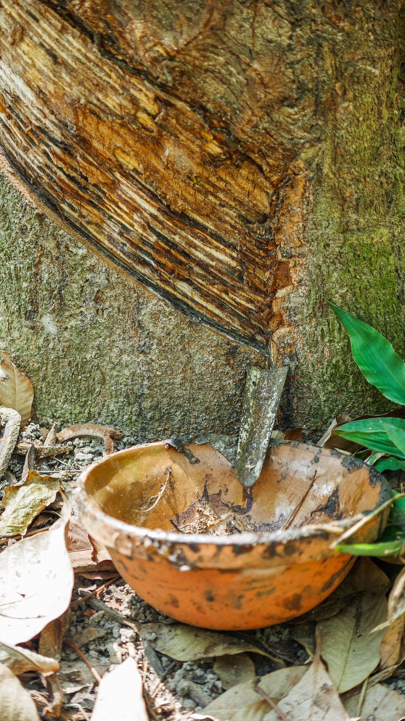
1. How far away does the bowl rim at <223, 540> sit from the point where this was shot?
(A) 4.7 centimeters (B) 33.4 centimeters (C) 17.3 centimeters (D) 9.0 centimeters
B
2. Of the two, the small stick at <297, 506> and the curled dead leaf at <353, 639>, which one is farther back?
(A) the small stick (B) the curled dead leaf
A
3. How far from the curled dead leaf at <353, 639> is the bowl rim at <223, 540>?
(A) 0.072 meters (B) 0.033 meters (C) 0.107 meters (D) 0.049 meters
C
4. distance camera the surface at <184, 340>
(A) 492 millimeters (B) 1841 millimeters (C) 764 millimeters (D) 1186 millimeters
A
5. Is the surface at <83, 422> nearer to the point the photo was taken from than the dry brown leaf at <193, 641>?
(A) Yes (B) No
B
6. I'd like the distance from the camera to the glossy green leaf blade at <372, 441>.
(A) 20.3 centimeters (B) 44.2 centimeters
B
